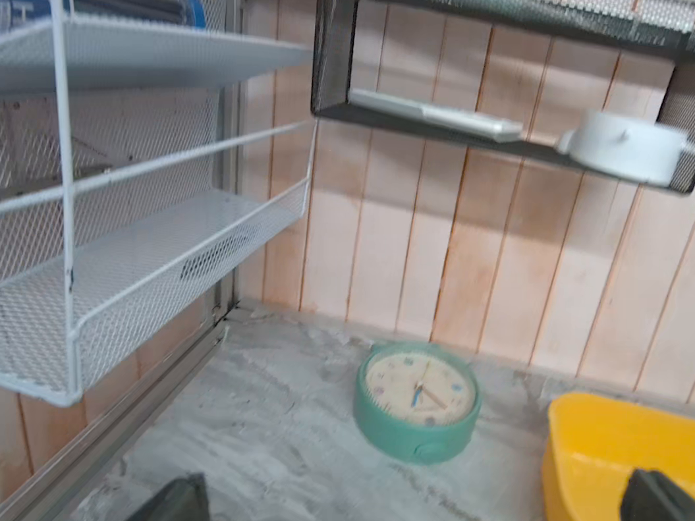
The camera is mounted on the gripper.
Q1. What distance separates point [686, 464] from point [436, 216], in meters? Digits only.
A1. 0.344

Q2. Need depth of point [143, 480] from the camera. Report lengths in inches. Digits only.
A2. 14.4

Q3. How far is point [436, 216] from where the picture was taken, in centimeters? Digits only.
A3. 54.2

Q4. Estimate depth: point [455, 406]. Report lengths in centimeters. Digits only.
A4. 40.0

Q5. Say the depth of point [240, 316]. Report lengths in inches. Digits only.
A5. 23.0

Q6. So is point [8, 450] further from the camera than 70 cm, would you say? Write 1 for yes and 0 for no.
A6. 0

